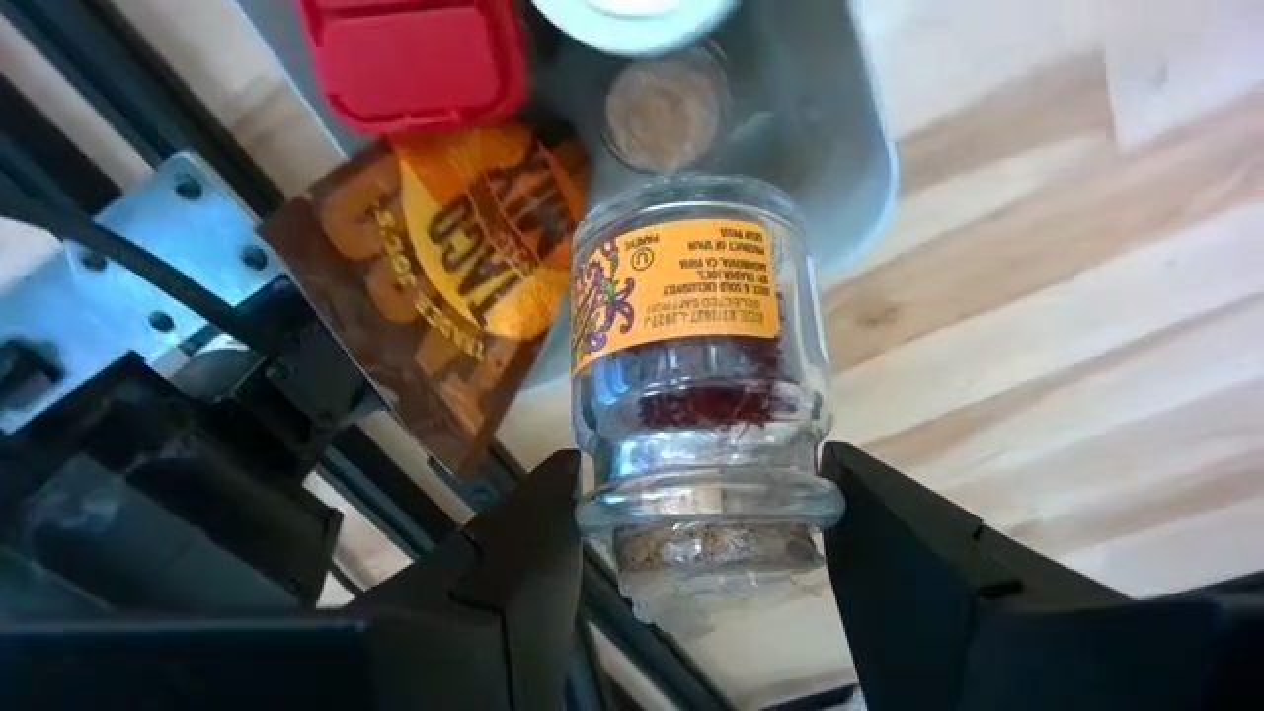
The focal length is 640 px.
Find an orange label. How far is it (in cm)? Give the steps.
Location: (692, 287)
Endpoints: (572, 306), (770, 270)
Apparent size = sqrt((770 - 572)^2 + (306 - 270)^2) = 201 px
True size: about 3.1 cm
Depth = focal length * true size / apparent size = 640 * 3.1 / 201 = 9.9 cm
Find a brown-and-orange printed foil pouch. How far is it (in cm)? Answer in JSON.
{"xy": [445, 267], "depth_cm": 17.2}
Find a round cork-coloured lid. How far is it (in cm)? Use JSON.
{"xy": [664, 109], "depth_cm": 17.0}
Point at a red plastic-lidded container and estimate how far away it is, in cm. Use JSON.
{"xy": [413, 56], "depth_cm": 14.4}
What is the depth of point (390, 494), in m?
0.32
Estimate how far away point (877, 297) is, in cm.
26.5
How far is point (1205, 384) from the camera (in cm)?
28.2
